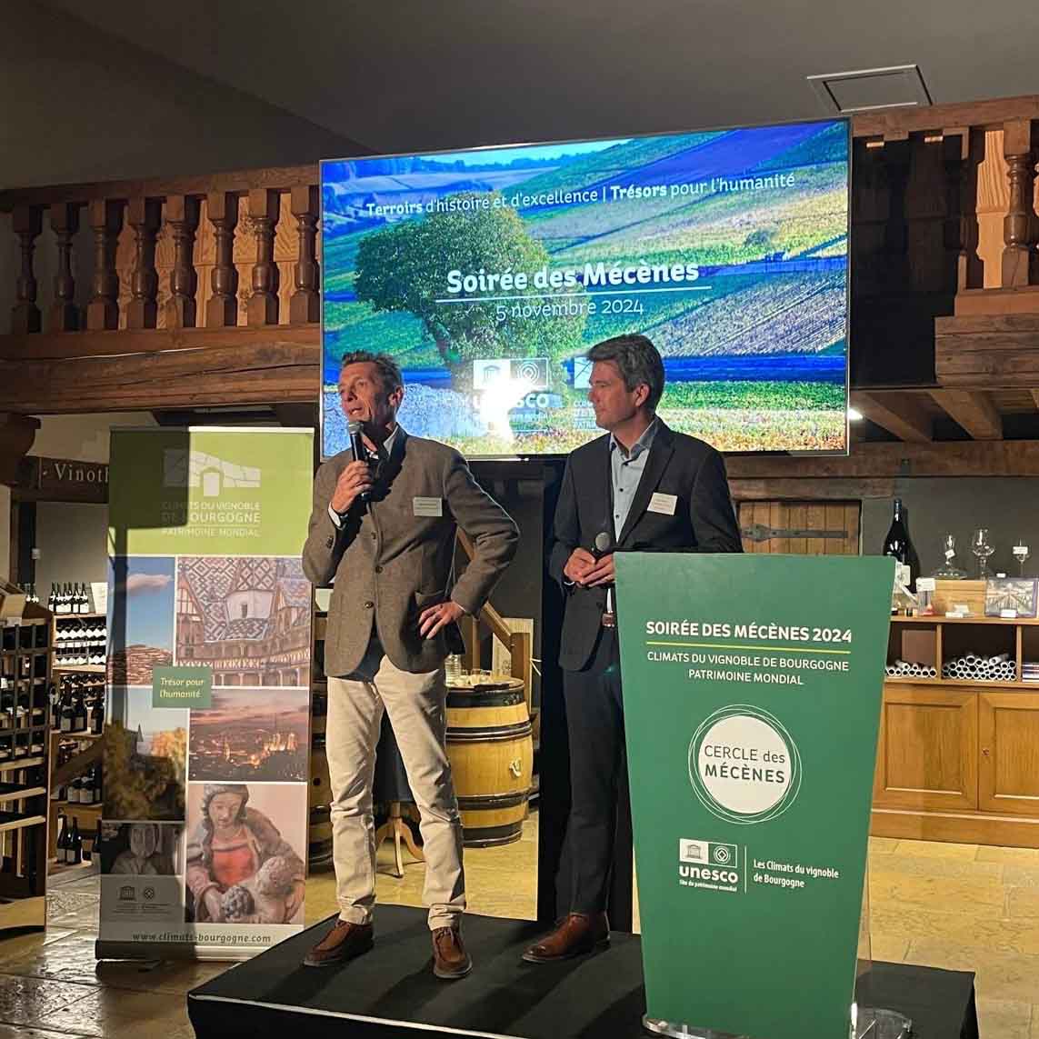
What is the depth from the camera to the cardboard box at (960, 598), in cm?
789.8
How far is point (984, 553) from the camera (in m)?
8.289
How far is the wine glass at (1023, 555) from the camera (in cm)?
817.2
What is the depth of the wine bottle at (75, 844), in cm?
704.7
